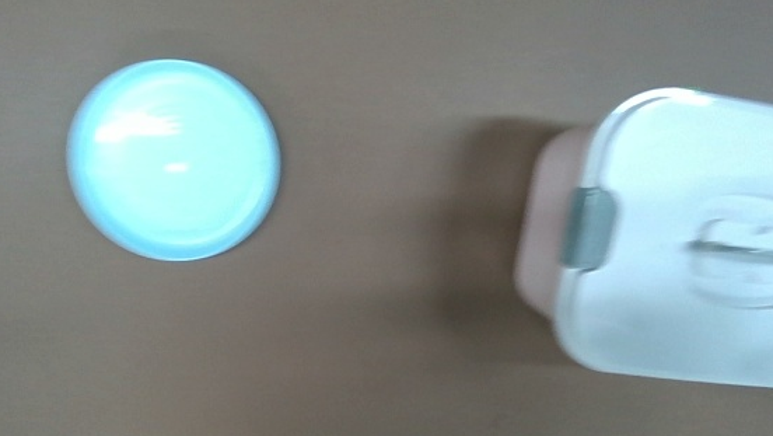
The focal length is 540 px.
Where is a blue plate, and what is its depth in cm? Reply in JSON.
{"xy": [171, 143], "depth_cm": 51.2}
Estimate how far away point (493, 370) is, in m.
0.613
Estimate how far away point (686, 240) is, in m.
0.447
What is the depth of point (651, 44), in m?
0.565
